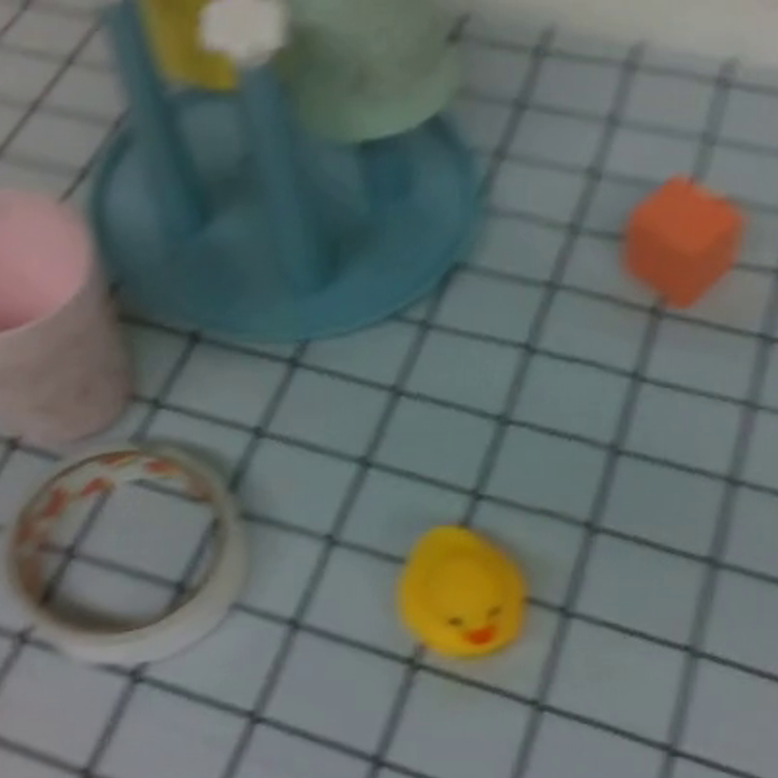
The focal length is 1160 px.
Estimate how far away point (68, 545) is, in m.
0.479
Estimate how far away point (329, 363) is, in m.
0.524
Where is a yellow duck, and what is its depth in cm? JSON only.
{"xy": [462, 587], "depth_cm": 41.6}
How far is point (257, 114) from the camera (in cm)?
46.7
